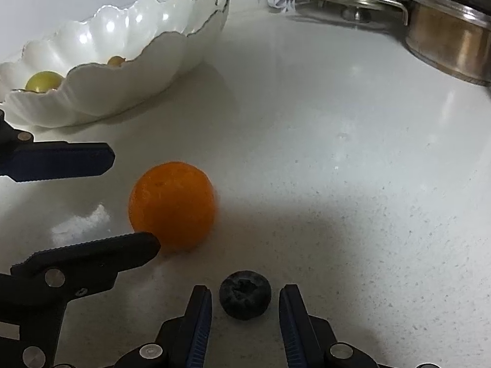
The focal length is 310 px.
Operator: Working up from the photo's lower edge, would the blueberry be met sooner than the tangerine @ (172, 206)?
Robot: yes
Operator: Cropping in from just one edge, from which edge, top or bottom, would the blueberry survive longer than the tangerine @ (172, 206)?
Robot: top
